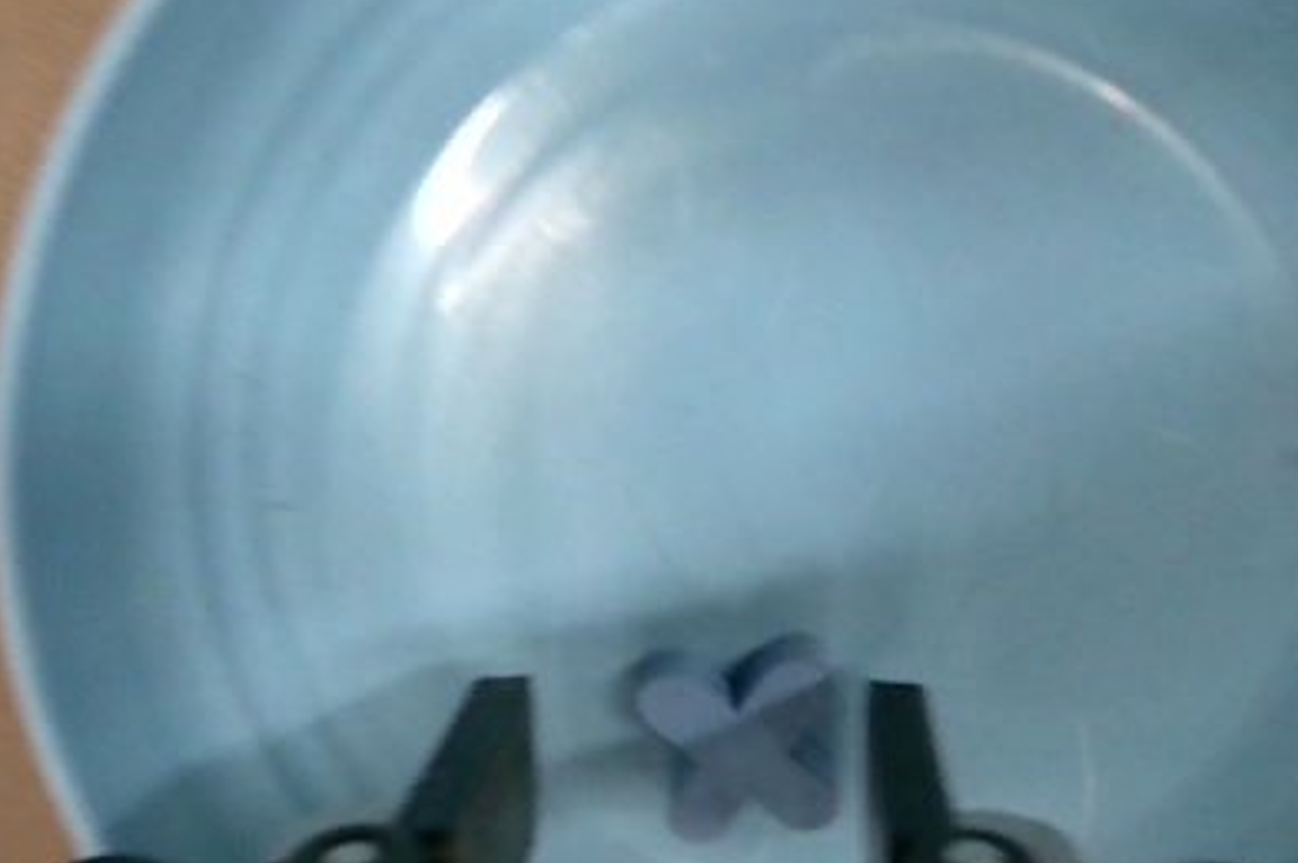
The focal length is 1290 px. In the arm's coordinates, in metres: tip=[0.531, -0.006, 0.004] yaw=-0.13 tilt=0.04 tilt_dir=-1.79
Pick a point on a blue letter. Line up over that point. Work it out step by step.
Blue letter: at (728, 731)
Where the gripper would land: (694, 789)
Offset right in the picture ≈ 0.005 m
Offset up in the picture ≈ 0.008 m
Picture right, in the arm's axes = (cos(yaw), sin(yaw)) = (cos(-0.13), sin(-0.13)) = (0.992, -0.130)
Picture up, in the arm's axes = (-sin(yaw), cos(yaw)) = (0.130, 0.992)
Move = offset right × picture right + offset up × picture up = 0.005 × (0.992, -0.130) + 0.008 × (0.130, 0.992) = (0.006, 0.007) m
Goal = tip + move = (0.531, -0.006) + (0.006, 0.007) = (0.537, 0.001) m
Length of the move = √(0.006² + 0.007²) = 0.009 m
Lined up to begin with (within 0.02 m)? 0.009 < 0.02, so yes
